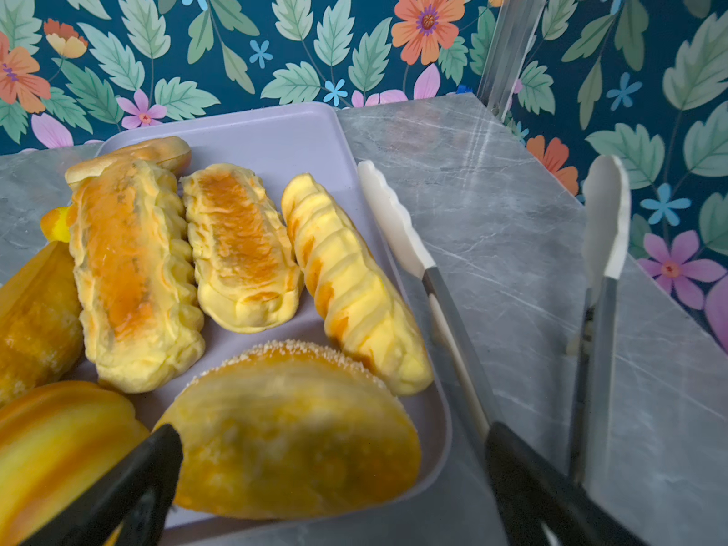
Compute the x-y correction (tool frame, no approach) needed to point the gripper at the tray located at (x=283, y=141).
0.049 m to the left, 0.047 m up
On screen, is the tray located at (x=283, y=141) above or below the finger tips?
above
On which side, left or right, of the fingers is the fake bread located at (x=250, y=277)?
left
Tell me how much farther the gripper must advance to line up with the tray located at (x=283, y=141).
0.310 m
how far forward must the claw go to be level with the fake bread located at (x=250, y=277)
0.097 m
